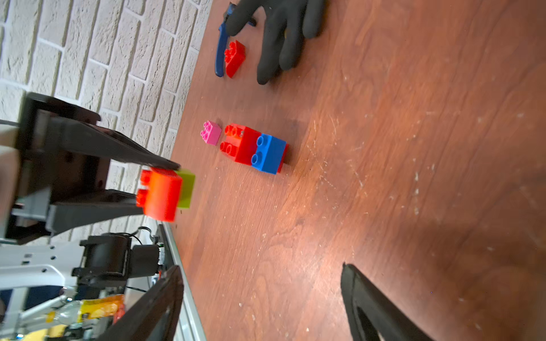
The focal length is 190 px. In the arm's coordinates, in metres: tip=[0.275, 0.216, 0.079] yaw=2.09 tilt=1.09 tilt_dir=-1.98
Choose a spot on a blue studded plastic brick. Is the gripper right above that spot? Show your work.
Blue studded plastic brick: pixel (268, 157)
Spot straight below the gripper: (338, 265)
Gap right in the picture ~ -0.038 m
Gap up in the picture ~ 0.081 m
Picture right, in the arm's axes = (cos(yaw), sin(yaw)) = (cos(2.09), sin(2.09)) = (-0.496, 0.868)
Picture up, in the arm's axes = (-sin(yaw), cos(yaw)) = (-0.868, -0.496)
Move = gap right * picture right + gap up * picture up = -0.038 * (-0.496, 0.868) + 0.081 * (-0.868, -0.496) = (-0.051, -0.073) m
Goal = tip + move = (0.275, 0.216) + (-0.051, -0.073) = (0.224, 0.143) m
Distance to move = sqrt((-0.051)**2 + (-0.073)**2) = 0.089 m
Lined up (within 0.02 m)? 0.089 >= 0.02, so no
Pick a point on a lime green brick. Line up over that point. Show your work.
Lime green brick: pixel (188, 176)
Spot straight below the gripper: (338, 265)
Gap right in the picture ~ -0.097 m
Gap up in the picture ~ 0.066 m
Picture right, in the arm's axes = (cos(yaw), sin(yaw)) = (cos(2.09), sin(2.09)) = (-0.496, 0.868)
Picture up, in the arm's axes = (-sin(yaw), cos(yaw)) = (-0.868, -0.496)
Move = gap right * picture right + gap up * picture up = -0.097 * (-0.496, 0.868) + 0.066 * (-0.868, -0.496) = (-0.009, -0.117) m
Goal = tip + move = (0.275, 0.216) + (-0.009, -0.117) = (0.266, 0.099) m
Distance to move = sqrt((-0.009)**2 + (-0.117)**2) = 0.117 m
Lined up before the move (within 0.02 m)? 0.117 >= 0.02, so no
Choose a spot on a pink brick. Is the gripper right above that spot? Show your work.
Pink brick: pixel (211, 131)
Spot straight below the gripper: (338, 265)
Gap right in the picture ~ -0.203 m
Gap up in the picture ~ 0.176 m
Picture right, in the arm's axes = (cos(yaw), sin(yaw)) = (cos(2.09), sin(2.09)) = (-0.496, 0.868)
Picture up, in the arm's axes = (-sin(yaw), cos(yaw)) = (-0.868, -0.496)
Move = gap right * picture right + gap up * picture up = -0.203 * (-0.496, 0.868) + 0.176 * (-0.868, -0.496) = (-0.052, -0.264) m
Goal = tip + move = (0.275, 0.216) + (-0.052, -0.264) = (0.223, -0.048) m
Distance to move = sqrt((-0.052)**2 + (-0.264)**2) = 0.269 m
Lined up (within 0.02 m)? 0.269 >= 0.02, so no
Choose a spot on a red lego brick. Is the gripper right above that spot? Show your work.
Red lego brick: pixel (236, 56)
Spot straight below the gripper: (338, 265)
Gap right in the picture ~ -0.134 m
Gap up in the picture ~ 0.277 m
Picture right, in the arm's axes = (cos(yaw), sin(yaw)) = (cos(2.09), sin(2.09)) = (-0.496, 0.868)
Picture up, in the arm's axes = (-sin(yaw), cos(yaw)) = (-0.868, -0.496)
Move = gap right * picture right + gap up * picture up = -0.134 * (-0.496, 0.868) + 0.277 * (-0.868, -0.496) = (-0.174, -0.254) m
Goal = tip + move = (0.275, 0.216) + (-0.174, -0.254) = (0.101, -0.038) m
Distance to move = sqrt((-0.174)**2 + (-0.254)**2) = 0.308 m
Lined up (within 0.02 m)? 0.308 >= 0.02, so no
